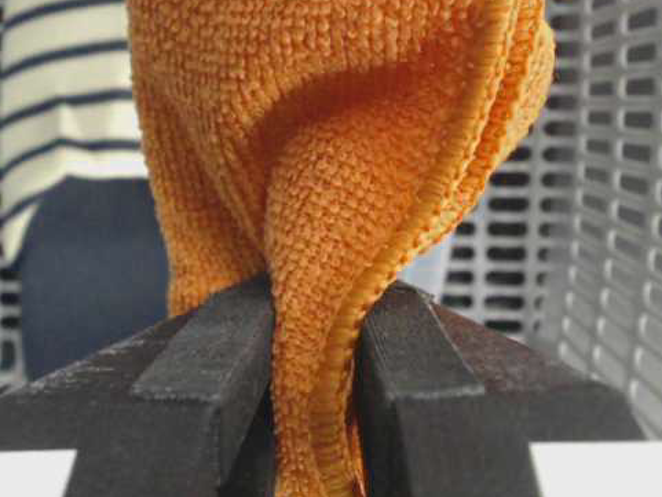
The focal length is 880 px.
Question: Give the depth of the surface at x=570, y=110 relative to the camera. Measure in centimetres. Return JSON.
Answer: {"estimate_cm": 43.2}

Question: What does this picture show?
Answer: The picture shows a gripper holding an orange cloth above a grey slotted basket that contains other fabric items.

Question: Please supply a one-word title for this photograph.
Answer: Cloth

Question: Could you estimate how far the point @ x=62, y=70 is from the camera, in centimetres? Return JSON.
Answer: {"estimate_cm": 33.5}

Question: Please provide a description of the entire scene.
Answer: An orange textured cloth is held between two dark gripper fingers in the foreground. Behind it is a grey plastic basket with slotted walls. Cream fabric with dark stripes and a dark blue fabric item are visible on the left side.

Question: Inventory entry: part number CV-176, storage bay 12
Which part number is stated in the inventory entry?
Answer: Part number CV-176

